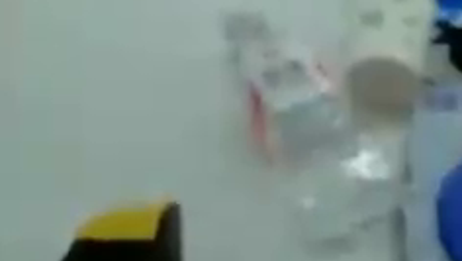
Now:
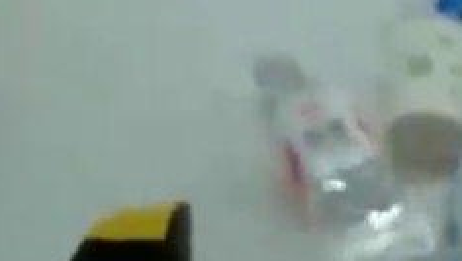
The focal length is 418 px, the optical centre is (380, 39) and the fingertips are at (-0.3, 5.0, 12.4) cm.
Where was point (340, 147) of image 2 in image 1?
[298, 85]
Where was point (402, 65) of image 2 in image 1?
[357, 18]
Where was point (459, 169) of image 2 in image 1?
[413, 115]
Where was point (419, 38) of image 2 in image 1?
out of view
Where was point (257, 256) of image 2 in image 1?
[225, 193]
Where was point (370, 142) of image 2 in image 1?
[328, 83]
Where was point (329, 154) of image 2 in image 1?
[288, 91]
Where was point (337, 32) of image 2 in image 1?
out of view
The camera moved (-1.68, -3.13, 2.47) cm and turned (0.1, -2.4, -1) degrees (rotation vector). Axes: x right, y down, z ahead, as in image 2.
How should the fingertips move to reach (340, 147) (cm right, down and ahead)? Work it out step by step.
In image 1: (298, 85)
Lens distortion: small
Corrected for the turn = (298, 85) rotated by (-0.1, 2.4, 1) degrees = (315, 84)
Disparity in y = 84 − 147 = -63 px
Pixels from centre = 84 − 39 = 45 px
Depth = (focal length × move down − pixels from centre × move ahead) ÷ disparity = (418 × (-3.13) − 45 × 2.47) ÷ (-63) = (-1308.34 − 111.15) ÷ (-63) = -1419.49 ÷ (-63) = 22.5 cm
Right of the camera ≈ -2.2 cm
Down from the camera ≈ 6.0 cm
From the fingertips = (right, down, depth) − fingertips = (-2.2, 6.0, 22.5) − (-0.3, 5.0, 12.4) = (-1.9, 1.0, 10.1) cm
Is that point where the fingertips would close? no
